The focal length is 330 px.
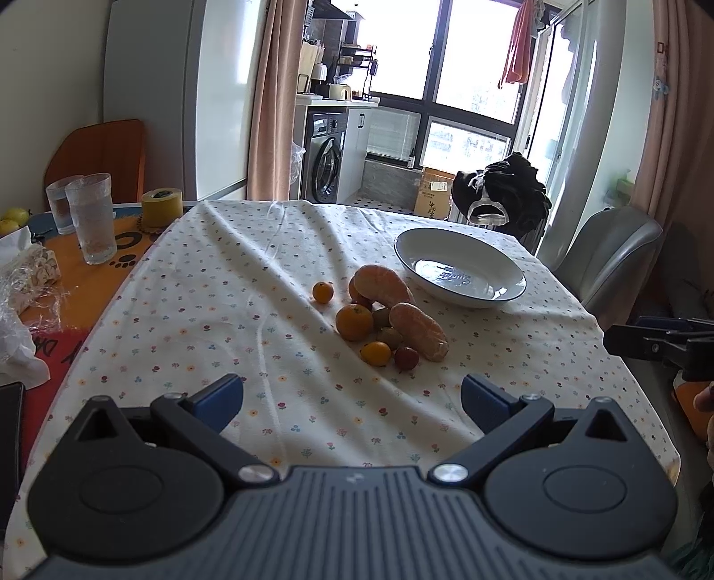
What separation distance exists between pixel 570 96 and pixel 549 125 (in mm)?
394

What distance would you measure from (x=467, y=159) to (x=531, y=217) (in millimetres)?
1738

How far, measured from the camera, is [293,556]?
39mm

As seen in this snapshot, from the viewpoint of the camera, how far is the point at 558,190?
1379 millimetres

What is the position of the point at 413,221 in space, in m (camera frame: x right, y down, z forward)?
(0.123, -0.157, 0.663)

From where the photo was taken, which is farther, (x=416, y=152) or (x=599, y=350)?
(x=416, y=152)

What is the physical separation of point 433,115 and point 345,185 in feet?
3.402

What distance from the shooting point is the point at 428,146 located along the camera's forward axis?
2703 mm

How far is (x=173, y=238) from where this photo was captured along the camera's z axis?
0.453 meters

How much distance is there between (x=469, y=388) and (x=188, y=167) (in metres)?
1.095

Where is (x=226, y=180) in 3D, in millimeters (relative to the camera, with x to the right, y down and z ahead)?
(-473, -437, 1120)

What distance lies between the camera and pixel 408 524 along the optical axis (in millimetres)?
46

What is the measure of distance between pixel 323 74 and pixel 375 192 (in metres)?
1.239

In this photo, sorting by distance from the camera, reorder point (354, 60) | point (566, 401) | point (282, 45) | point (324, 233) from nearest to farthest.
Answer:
point (566, 401) → point (324, 233) → point (282, 45) → point (354, 60)

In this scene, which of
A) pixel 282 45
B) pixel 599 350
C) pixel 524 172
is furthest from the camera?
pixel 524 172

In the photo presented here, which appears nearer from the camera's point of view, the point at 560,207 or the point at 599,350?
the point at 599,350

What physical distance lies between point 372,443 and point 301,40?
1.468m

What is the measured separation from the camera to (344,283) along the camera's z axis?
43.1cm

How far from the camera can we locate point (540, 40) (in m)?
1.483

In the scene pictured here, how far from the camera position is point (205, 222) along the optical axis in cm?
51.9

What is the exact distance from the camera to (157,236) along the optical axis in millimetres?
477

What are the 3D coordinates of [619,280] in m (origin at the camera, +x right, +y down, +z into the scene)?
(0.868, -0.056, 0.826)

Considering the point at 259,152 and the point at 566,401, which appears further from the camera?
the point at 259,152
